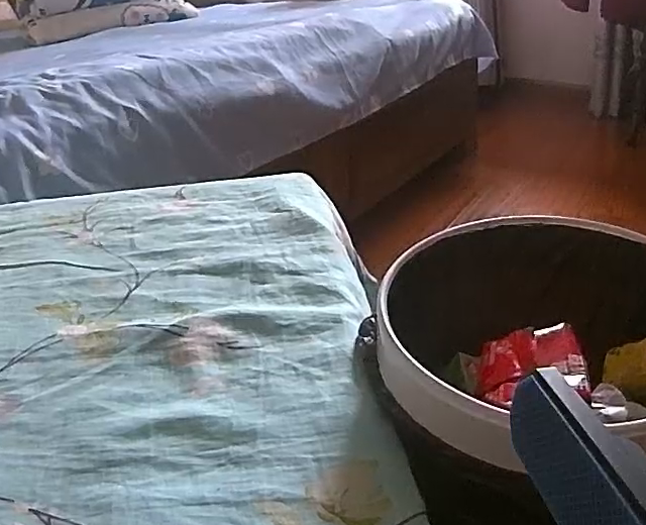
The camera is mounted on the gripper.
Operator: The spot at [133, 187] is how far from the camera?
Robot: Approx. 85.4 cm.
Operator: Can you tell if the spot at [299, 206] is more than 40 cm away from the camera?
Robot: Yes.
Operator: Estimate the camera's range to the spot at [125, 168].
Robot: Approx. 83.9 cm.
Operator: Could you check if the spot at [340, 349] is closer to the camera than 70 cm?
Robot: Yes.
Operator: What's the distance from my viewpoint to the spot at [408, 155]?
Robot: Approx. 162.4 cm.
